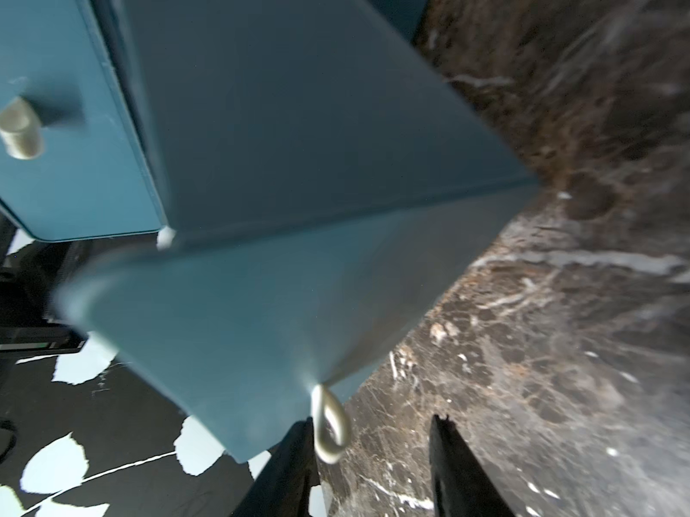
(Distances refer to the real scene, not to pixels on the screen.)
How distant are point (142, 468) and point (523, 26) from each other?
0.742 m

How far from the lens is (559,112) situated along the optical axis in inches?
4.08

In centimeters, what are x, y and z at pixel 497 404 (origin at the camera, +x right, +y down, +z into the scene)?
(8.2, 7.2, 14.6)

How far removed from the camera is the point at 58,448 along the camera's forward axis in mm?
509

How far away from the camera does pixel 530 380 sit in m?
0.127

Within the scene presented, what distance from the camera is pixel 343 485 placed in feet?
1.390

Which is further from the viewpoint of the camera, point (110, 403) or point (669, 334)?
point (110, 403)

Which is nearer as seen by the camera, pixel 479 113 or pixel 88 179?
pixel 479 113

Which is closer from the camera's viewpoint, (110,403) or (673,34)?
(673,34)

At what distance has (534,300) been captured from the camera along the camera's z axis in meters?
0.121

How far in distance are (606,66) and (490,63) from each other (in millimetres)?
49

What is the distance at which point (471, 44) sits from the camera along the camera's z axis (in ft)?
0.445

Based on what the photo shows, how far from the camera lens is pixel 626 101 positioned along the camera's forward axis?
0.086m

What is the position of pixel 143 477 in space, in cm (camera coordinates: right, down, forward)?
(-35.3, 36.1, 53.4)

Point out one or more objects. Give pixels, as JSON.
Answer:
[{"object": "narrow strip", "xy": [21, 345]}]

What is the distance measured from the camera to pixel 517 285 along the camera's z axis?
0.418 ft

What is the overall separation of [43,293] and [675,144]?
349 mm
